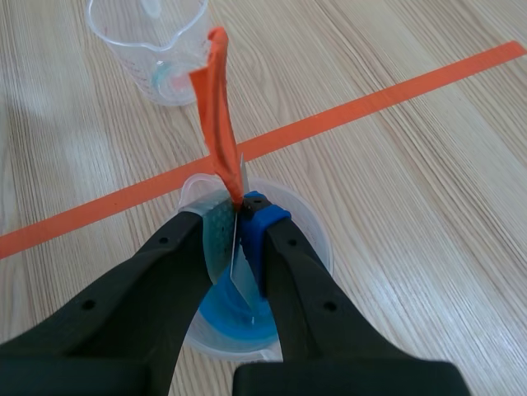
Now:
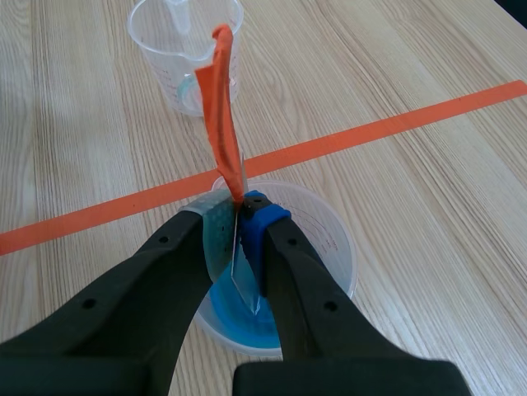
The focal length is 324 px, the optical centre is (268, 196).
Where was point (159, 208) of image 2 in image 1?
[141, 205]
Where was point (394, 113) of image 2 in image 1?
[380, 87]
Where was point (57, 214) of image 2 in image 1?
[39, 219]
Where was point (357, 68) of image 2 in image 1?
[340, 41]
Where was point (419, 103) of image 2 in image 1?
[406, 74]
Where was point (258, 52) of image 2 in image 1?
[235, 30]
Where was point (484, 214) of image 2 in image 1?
[475, 189]
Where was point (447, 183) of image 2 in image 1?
[436, 159]
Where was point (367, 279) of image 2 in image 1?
[354, 264]
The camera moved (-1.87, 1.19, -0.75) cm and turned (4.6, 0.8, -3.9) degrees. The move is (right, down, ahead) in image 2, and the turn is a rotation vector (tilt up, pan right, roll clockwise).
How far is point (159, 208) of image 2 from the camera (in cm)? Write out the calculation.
In image 1: (141, 205)
Lens distortion: small
Corrected for the turn = (141, 205) rotated by (-4.6, -0.8, 3.9) degrees = (134, 222)
Disparity in x = 134 - 159 = -25 px
Pixels from centre = 134 - 268 = -134 px
Depth = (focal length × move right - pixels from centre × move ahead) / disparity = (324 × (-1.87) - (-134) × (-0.75)) / (-25) = (-605.88 - 100.5) / (-25) = -706.38 / (-25) = 28.3 cm
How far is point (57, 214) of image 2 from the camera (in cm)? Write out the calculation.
In image 1: (39, 219)
Lens distortion: small
Corrected for the turn = (39, 219) rotated by (-4.6, -0.8, 3.9) degrees = (29, 230)
Disparity in x = 29 - 57 = -28 px
Pixels from centre = 29 - 268 = -239 px
Depth = (focal length × move right - pixels from centre × move ahead) / disparity = (324 × (-1.87) - (-239) × (-0.75)) / (-28) = (-605.88 - 179.25) / (-28) = -785.13 / (-28) = 28.0 cm
